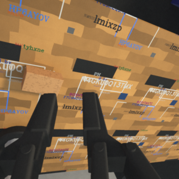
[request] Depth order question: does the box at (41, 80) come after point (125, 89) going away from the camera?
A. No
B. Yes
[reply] A.
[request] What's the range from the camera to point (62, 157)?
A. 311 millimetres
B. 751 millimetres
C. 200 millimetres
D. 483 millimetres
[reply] D.
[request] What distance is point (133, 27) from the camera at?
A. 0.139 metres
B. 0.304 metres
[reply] B.
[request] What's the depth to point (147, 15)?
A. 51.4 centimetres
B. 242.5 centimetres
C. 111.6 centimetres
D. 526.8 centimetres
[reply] C.
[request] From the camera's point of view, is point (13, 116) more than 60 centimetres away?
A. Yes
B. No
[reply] B.
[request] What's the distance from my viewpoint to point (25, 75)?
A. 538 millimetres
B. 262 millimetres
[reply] B.
